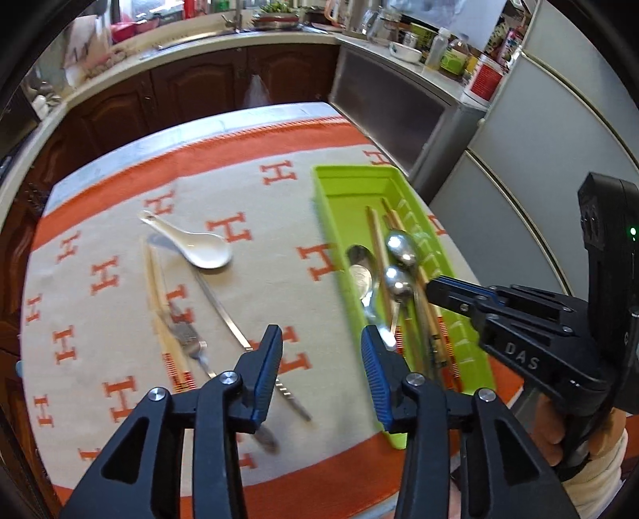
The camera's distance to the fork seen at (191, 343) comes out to 20.4 centimeters.
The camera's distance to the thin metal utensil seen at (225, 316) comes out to 22.1 centimeters.
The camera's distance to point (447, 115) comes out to 48.0 centimeters.
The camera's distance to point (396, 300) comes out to 24.5 centimeters.
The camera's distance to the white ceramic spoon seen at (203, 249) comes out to 24.6 centimeters.
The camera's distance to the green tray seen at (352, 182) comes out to 30.1 centimeters.
